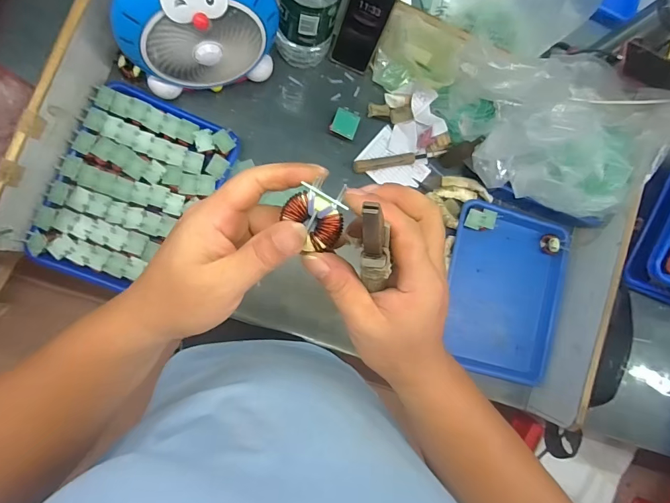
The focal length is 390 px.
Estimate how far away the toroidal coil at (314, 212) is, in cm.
25.4
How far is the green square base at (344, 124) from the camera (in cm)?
72.1
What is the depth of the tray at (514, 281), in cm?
78.8
